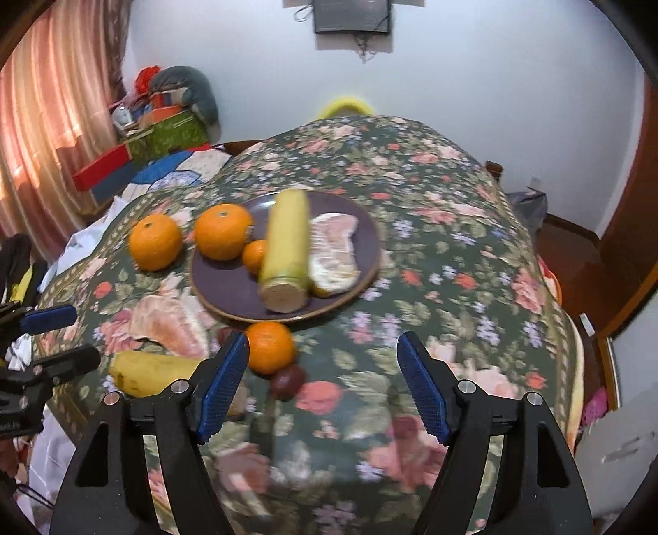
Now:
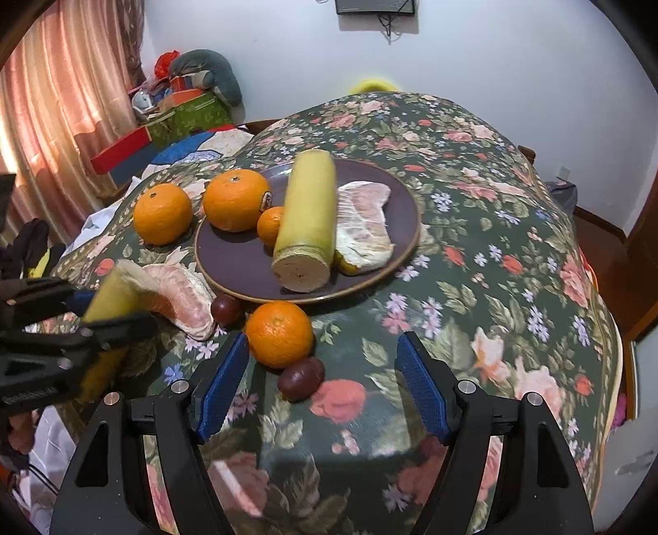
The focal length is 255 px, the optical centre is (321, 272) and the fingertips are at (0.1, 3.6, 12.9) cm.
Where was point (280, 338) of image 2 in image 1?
[269, 350]
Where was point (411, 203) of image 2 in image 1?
[376, 231]
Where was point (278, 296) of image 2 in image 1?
[265, 316]
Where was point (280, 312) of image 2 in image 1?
[267, 329]
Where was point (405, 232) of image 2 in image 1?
[368, 258]
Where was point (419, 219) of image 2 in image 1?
[382, 245]
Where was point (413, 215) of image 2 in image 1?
[377, 242]
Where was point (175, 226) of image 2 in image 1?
[169, 254]
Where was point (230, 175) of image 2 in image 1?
[218, 210]
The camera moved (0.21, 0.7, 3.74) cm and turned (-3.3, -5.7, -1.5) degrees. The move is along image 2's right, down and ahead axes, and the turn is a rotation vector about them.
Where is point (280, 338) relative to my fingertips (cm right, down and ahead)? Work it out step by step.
In image 1: (269, 350)
Lens distortion: too large to triangulate
Depth ≈ 12.1 cm
Right of the camera = (x - centre x) × depth / focal length = (280 - 321) × 12.1 / 255 = -1.9 cm
Down from the camera = (y - centre y) × depth / focal length = (338 - 272) × 12.1 / 255 = 3.1 cm
Offset = (right, down, depth) - fingertips = (-1.9, 3.1, 12.1) - (0.1, 3.6, 12.9) = (-2.0, -0.5, -0.8) cm
Between the fingers? maybe
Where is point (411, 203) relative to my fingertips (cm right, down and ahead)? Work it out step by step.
In image 1: (376, 231)
Lens distortion: too large to triangulate
Depth ≈ 19.8 cm
Right of the camera ≈ 7.5 cm
Down from the camera ≈ -5.8 cm
Offset = (right, down, depth) - fingertips = (7.5, -5.8, 19.8) - (0.1, 3.6, 12.9) = (7.4, -9.4, 6.9) cm
Between the fingers? no
